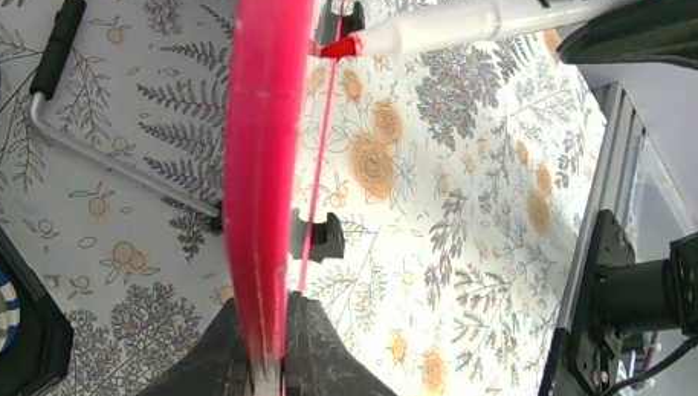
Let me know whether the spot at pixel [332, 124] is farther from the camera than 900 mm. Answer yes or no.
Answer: no
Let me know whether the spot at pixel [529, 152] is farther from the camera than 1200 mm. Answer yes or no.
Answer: no
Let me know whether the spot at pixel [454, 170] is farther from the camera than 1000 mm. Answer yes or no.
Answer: no
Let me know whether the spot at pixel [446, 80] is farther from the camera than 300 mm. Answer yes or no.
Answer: yes
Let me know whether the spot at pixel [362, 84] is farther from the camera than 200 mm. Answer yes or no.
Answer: yes
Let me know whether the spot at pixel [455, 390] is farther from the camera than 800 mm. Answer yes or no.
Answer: no
